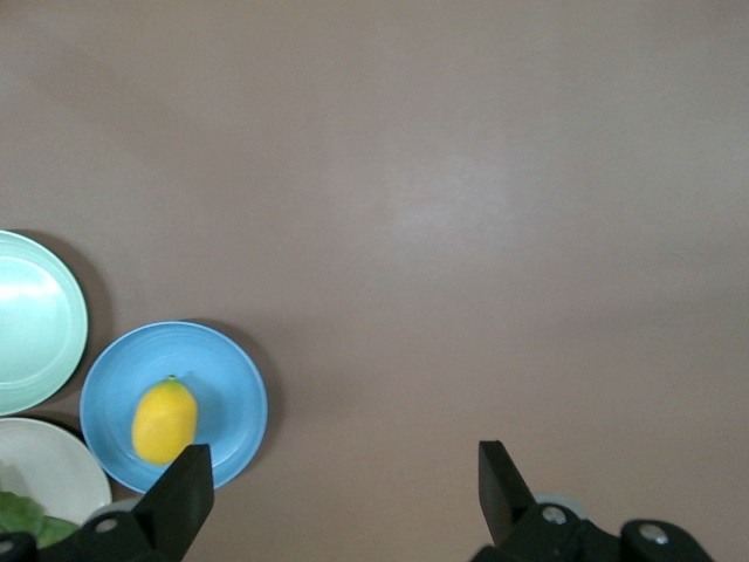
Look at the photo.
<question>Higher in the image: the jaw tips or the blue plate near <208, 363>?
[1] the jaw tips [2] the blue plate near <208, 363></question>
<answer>2</answer>
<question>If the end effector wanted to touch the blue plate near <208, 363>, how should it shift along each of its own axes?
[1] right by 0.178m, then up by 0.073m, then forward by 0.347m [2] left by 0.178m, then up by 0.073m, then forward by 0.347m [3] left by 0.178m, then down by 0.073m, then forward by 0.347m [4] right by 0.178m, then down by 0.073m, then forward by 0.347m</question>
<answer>3</answer>
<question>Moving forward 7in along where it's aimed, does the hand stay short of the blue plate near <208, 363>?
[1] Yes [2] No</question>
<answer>1</answer>
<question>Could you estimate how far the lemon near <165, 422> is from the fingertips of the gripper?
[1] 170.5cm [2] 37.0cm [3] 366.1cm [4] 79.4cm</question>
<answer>2</answer>
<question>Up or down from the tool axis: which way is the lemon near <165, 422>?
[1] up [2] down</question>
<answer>2</answer>
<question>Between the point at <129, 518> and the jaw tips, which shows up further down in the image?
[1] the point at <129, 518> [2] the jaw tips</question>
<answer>1</answer>
